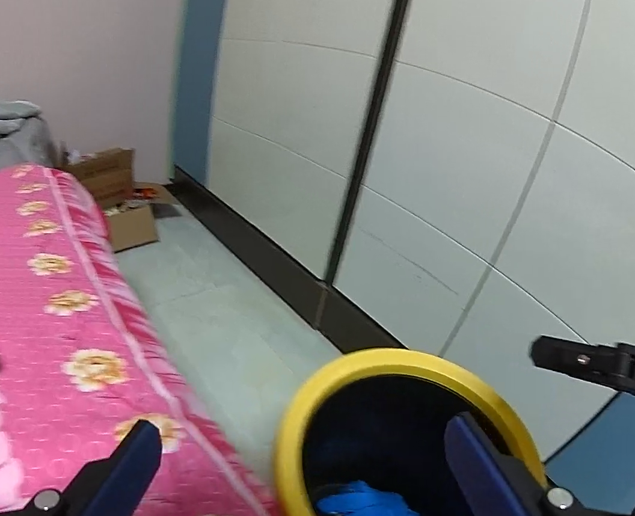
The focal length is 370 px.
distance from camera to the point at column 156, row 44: 1334mm
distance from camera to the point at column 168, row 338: 1022mm
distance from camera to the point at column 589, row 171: 492mm
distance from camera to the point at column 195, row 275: 1305mm
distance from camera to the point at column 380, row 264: 905mm
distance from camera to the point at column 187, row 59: 1370mm
